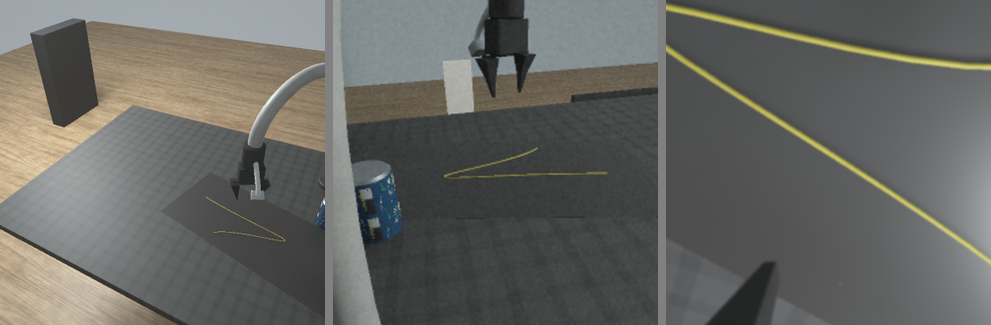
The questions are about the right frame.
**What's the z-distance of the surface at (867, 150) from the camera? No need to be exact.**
0.25 m.

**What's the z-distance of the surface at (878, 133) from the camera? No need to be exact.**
0.25 m.

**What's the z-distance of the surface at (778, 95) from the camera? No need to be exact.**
0.24 m.

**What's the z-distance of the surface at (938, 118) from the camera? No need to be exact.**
0.24 m.

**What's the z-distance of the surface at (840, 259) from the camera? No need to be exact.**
0.30 m.

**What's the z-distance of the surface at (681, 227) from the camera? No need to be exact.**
0.30 m.

